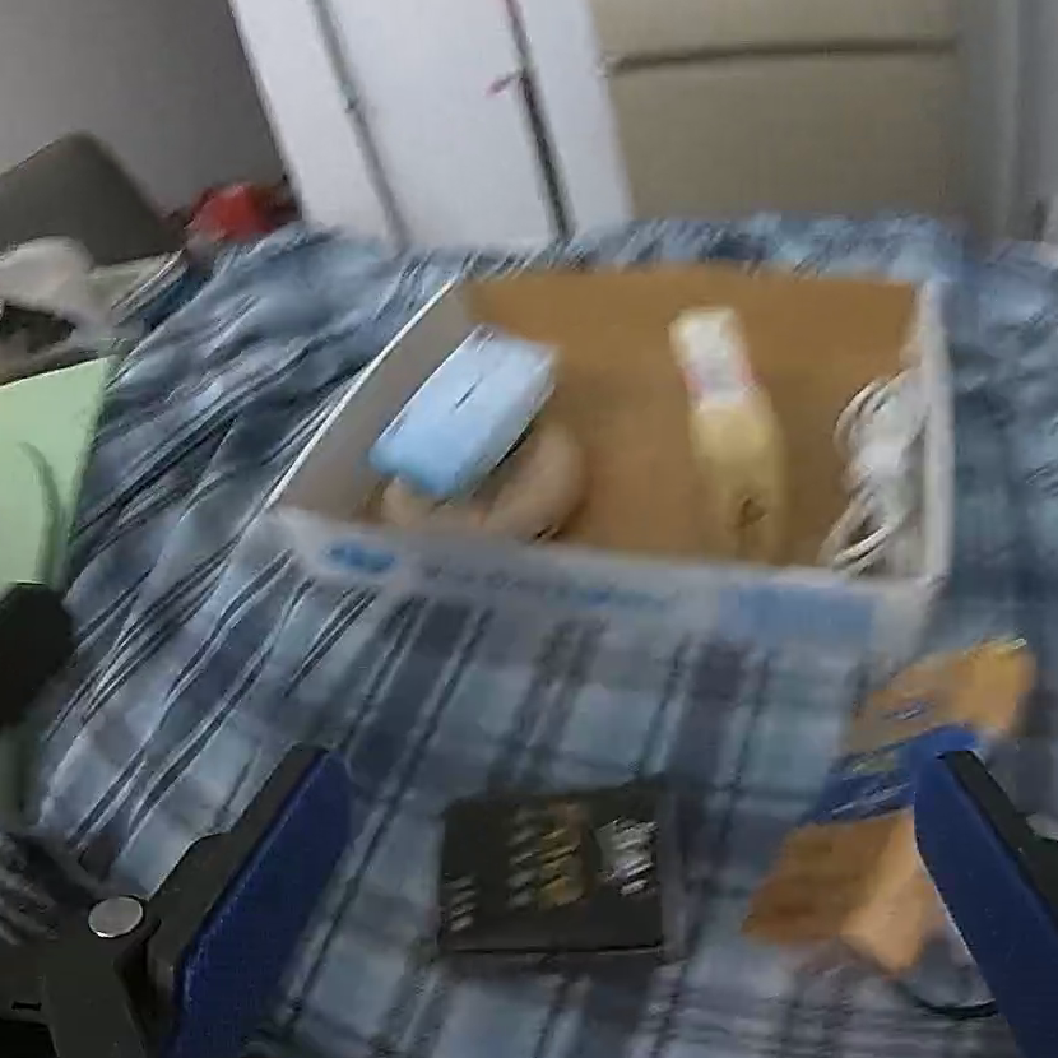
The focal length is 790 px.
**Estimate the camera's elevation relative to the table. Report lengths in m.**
It's 0.212 metres up.

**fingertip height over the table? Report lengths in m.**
The drop is 0.094 metres.

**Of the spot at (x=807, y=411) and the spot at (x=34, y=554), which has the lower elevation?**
It's the spot at (x=807, y=411).

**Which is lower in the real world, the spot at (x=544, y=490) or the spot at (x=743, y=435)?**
It's the spot at (x=544, y=490).

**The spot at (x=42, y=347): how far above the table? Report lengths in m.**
It's 0.053 metres up.

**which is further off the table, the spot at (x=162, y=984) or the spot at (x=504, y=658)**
The spot at (x=162, y=984) is higher.

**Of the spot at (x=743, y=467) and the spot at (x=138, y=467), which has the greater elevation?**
It's the spot at (x=743, y=467).

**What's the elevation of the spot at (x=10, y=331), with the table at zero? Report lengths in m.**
Its height is 0.068 metres.

